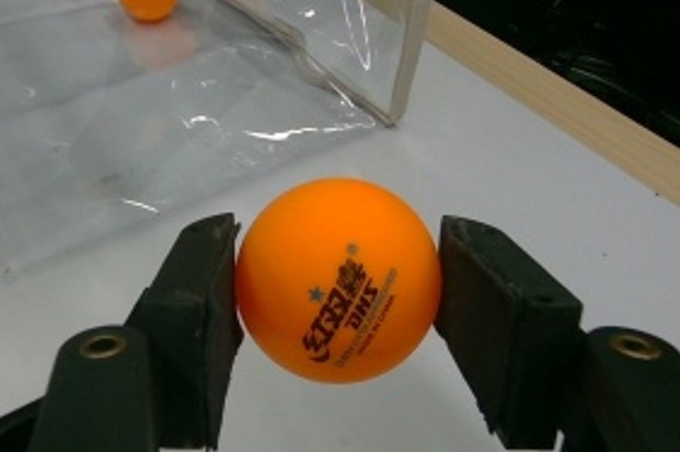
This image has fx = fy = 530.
The camera is separated from the ball @ (335, 269) by 8.3 cm.
The estimated width of the ball @ (335, 269) is 3.6 cm.
